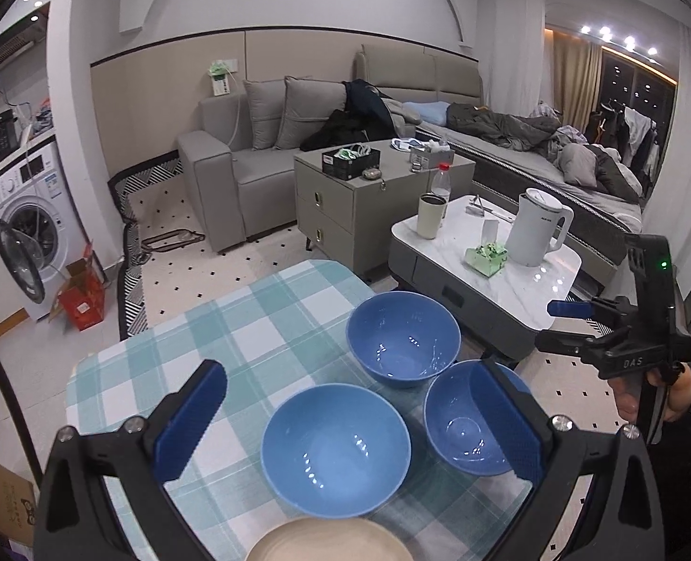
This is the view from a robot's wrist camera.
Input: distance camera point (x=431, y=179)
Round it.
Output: 106 centimetres.
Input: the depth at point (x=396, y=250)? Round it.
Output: 94 centimetres.
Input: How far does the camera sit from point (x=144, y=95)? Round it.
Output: 118 centimetres.
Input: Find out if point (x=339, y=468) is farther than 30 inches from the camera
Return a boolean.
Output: False
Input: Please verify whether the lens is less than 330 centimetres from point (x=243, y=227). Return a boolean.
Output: True
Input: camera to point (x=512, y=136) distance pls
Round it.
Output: 168 centimetres.
